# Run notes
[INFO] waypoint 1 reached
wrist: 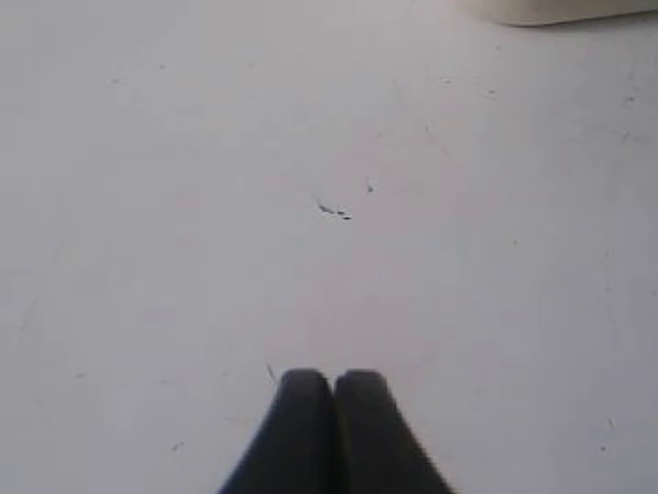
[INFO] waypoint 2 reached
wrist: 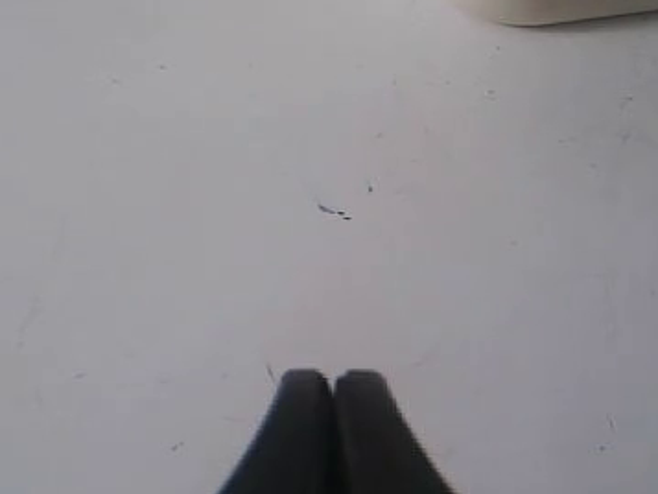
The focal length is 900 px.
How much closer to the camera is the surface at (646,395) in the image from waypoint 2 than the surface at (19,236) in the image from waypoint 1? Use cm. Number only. 8.0
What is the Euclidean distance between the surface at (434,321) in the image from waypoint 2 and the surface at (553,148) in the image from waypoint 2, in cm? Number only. 8.8
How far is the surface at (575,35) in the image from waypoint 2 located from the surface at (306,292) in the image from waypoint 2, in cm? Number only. 16.4
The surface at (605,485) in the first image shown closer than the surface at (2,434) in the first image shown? yes
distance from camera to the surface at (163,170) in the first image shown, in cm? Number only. 34.8
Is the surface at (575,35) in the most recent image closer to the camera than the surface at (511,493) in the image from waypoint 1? no
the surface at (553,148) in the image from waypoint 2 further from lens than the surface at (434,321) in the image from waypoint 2 yes
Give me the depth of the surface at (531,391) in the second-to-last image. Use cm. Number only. 26.0
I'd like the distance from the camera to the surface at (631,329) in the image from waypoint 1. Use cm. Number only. 27.0
